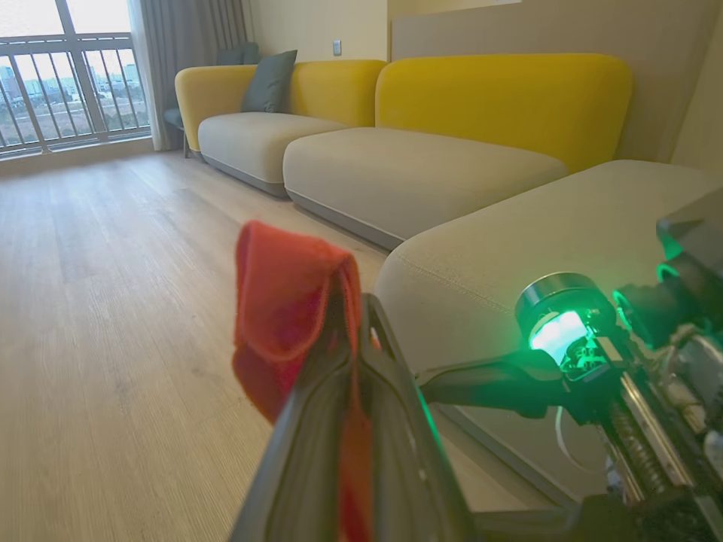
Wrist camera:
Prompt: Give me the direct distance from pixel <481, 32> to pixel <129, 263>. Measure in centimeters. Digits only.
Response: 197.0

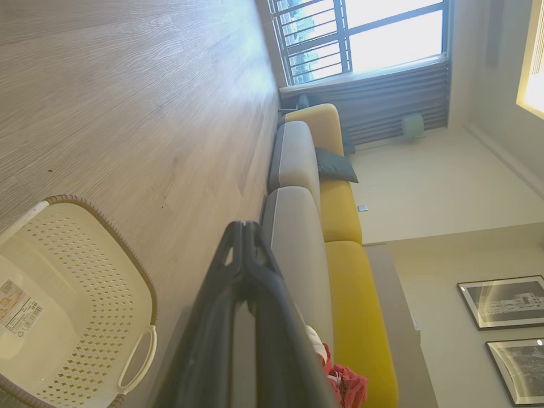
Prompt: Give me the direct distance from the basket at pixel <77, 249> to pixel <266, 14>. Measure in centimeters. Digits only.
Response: 385.5

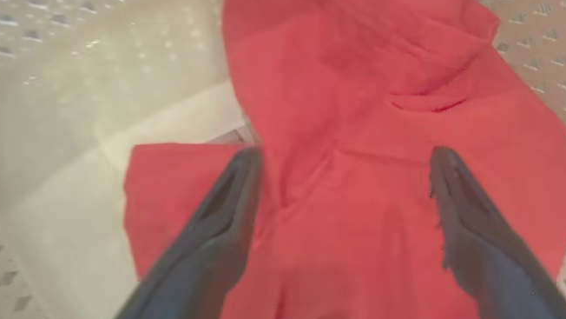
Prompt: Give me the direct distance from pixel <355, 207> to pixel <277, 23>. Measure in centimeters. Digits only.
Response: 7.4

